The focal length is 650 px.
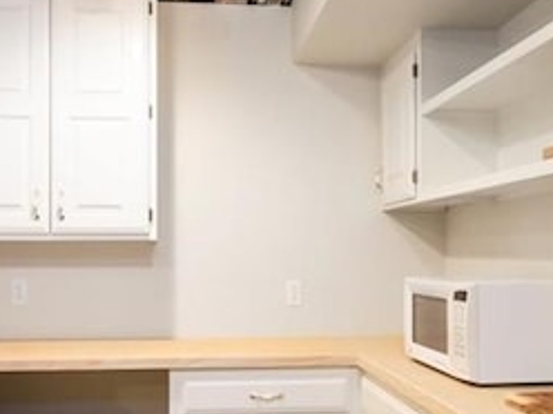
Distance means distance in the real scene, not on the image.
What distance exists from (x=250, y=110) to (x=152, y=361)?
135 centimetres

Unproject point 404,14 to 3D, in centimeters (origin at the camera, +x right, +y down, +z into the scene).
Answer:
(48, -72, 255)

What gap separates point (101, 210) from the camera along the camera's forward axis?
8.88ft

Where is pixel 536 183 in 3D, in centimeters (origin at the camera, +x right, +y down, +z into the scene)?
(78, -6, 202)

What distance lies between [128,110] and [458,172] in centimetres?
140

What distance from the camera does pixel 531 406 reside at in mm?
1582

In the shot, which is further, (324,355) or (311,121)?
(311,121)

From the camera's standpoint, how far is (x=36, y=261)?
2977 mm

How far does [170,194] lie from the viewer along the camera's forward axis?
10.1 ft

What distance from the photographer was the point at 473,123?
2731 mm

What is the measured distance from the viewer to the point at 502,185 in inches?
81.2

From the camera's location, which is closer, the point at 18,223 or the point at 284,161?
the point at 18,223

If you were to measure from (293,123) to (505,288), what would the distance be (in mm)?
1546

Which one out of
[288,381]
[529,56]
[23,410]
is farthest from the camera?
[23,410]

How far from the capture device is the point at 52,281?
9.77 feet

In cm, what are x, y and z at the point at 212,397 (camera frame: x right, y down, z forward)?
(-25, 74, 243)

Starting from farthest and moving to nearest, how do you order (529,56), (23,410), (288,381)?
(23,410)
(288,381)
(529,56)

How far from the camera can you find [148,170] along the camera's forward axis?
9.01ft

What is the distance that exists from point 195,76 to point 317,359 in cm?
149

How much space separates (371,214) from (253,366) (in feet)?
3.61

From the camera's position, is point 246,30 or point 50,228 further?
point 246,30

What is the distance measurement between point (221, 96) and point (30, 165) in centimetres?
97

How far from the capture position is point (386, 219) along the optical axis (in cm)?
322
